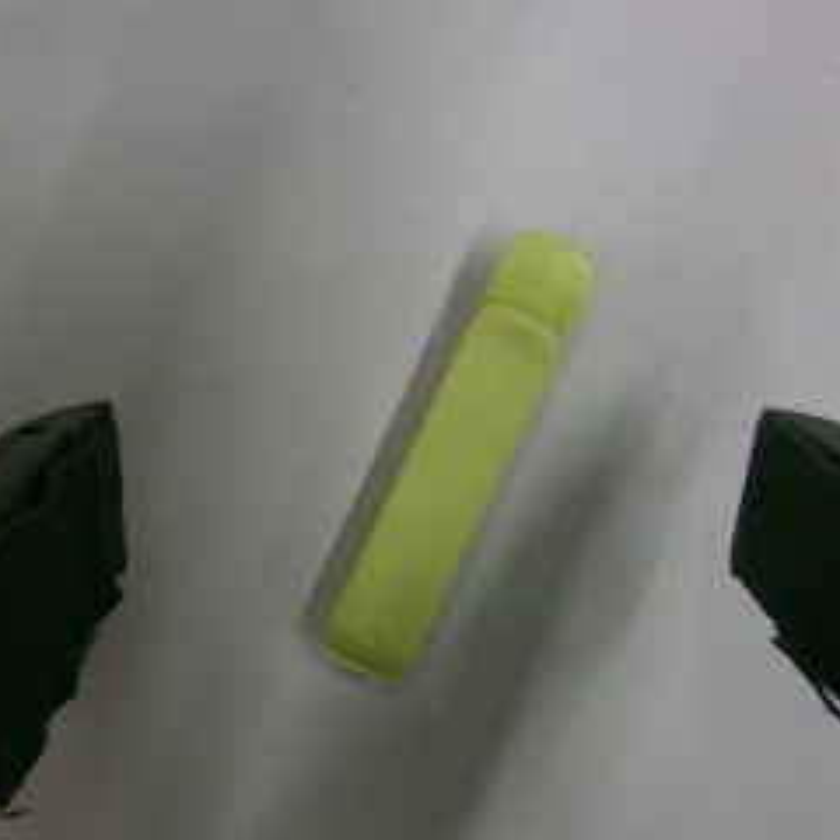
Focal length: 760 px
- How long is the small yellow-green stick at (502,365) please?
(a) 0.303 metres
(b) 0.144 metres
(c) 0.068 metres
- c
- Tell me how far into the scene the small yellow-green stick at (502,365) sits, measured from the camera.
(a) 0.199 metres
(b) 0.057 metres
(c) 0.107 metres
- c
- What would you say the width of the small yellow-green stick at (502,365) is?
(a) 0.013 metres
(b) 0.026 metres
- a
